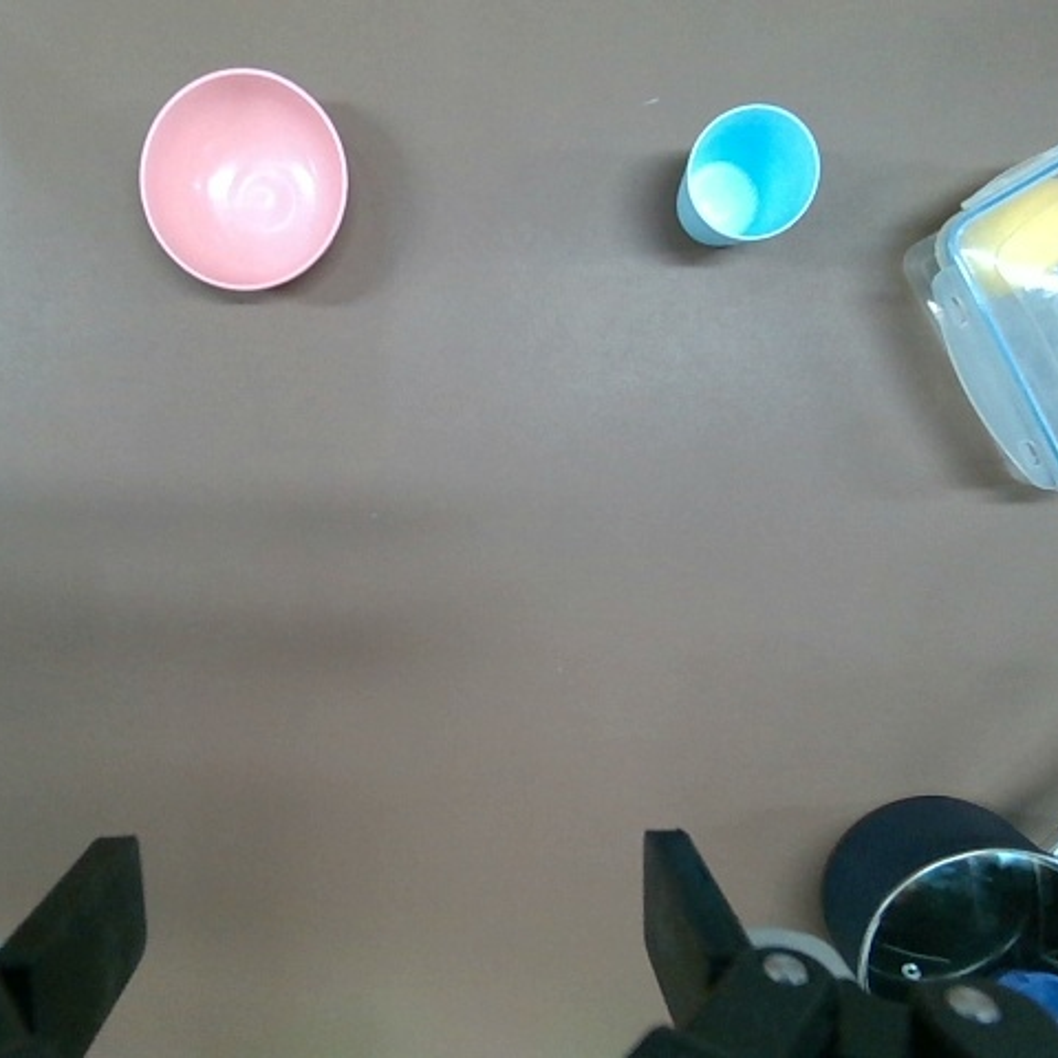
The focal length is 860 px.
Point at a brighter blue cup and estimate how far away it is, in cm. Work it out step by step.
Position in the image: (752, 164)
Edge pixels: (748, 104), (748, 241)
Size in the image = 241 - 104 = 137 px
Physical size ≈ 8.4 cm
Depth = focal length × physical size / size in the image = 860 × 8.4 / 137 = 52.7 cm
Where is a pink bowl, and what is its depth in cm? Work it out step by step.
Position in the image: (243, 175)
Edge pixels: (167, 103), (318, 254)
Size in the image = √((318 - 167)² + (254 - 103)²) = 214 px
Physical size ≈ 13.1 cm
Depth = focal length × physical size / size in the image = 860 × 13.1 / 214 = 52.6 cm
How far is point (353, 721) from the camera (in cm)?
64.5
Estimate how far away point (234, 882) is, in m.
0.675
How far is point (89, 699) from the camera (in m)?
0.655
